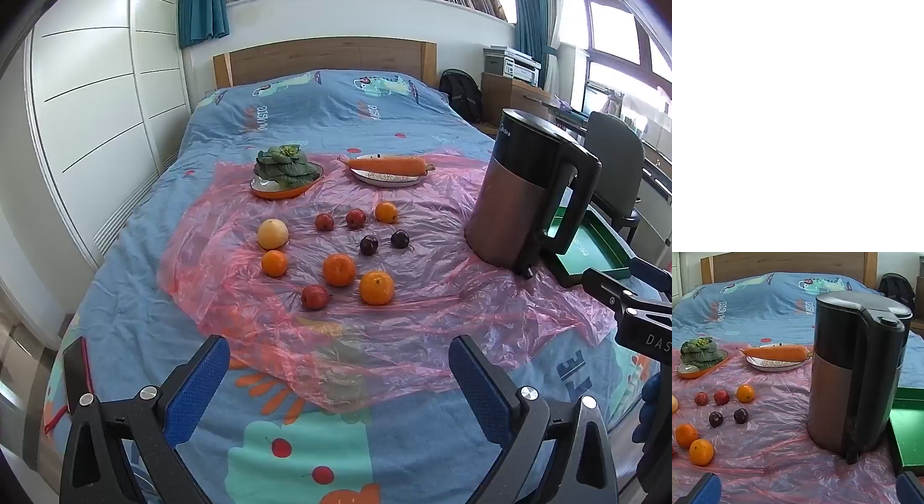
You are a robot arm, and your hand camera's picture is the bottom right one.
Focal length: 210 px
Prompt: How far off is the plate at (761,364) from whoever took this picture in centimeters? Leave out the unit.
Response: 57.6

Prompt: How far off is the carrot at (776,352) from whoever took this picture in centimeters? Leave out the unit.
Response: 58.0

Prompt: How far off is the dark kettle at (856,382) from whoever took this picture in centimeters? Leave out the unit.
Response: 24.6

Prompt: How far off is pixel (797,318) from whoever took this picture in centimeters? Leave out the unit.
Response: 106.0

